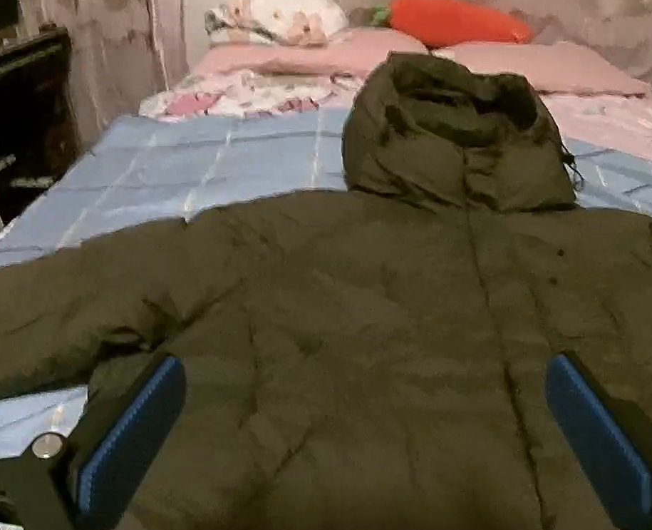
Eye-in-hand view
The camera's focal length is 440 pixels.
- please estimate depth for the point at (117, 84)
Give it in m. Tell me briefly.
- The camera sees the point at (117, 84) at a depth of 1.44 m.
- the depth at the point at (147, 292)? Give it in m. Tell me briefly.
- The camera sees the point at (147, 292) at a depth of 0.32 m.
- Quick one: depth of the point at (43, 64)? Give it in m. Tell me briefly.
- In camera coordinates, the point at (43, 64) has a depth of 1.32 m.
